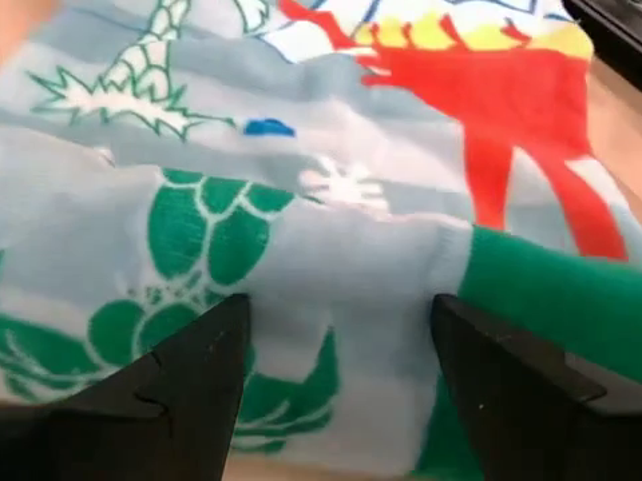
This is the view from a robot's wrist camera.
how far is it point 439,370 to point 512,273
(in centimetres) Format: JSON -> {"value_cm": 3.1}
Check whether the distance from the camera to point 512,273 exceeds 20 cm. Format: JSON -> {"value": false}
how far is point 372,381 from point 78,410 in real life
(in centimetres) Format: JSON -> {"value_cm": 8.8}
Could you estimate how far point 190,422 is from the camera, in centimetres? Format: JSON -> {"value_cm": 6.3}
From where the camera sits, does point 463,318 lie nearer than point 439,370? Format: JSON -> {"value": true}
What's the length of the vector from point 190,422 to point 312,253, in centimetres? Format: JSON -> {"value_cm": 5.3}
Distance of point 312,253 from the lens, in centimetres? Format: JSON -> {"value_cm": 10.7}
